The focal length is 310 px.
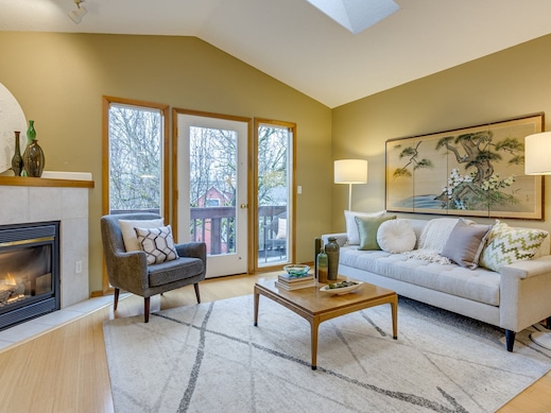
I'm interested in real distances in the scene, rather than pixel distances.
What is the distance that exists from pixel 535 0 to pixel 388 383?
2.90 meters

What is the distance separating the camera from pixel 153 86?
353cm

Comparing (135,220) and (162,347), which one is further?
(135,220)

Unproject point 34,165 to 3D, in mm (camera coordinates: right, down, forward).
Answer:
(-2079, -355, 2713)

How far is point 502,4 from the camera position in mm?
2449

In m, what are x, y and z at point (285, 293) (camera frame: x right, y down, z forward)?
(0.07, 0.62, 2.22)

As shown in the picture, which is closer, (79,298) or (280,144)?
(79,298)

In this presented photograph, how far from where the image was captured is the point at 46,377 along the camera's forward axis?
1.81m

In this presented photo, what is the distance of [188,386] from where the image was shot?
5.62 ft

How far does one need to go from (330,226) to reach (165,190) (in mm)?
2536

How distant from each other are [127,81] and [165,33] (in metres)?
0.71

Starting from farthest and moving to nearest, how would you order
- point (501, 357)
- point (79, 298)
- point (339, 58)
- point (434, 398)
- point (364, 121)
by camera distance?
point (364, 121) → point (339, 58) → point (79, 298) → point (501, 357) → point (434, 398)

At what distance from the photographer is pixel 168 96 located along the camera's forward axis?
3.63 m

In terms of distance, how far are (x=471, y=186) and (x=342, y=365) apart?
2.33 meters

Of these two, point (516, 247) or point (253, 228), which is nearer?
point (516, 247)

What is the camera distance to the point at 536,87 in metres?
2.71

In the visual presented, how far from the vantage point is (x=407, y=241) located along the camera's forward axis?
3.31 metres

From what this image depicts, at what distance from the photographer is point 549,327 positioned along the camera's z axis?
96.3 inches

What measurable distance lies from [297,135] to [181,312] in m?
2.91

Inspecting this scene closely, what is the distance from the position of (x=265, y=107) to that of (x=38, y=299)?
3.30 m

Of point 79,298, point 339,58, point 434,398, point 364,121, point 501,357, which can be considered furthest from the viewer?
point 364,121

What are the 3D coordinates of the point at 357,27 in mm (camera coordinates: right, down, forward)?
(804, -1761, 3110)

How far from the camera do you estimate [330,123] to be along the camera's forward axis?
4901 mm
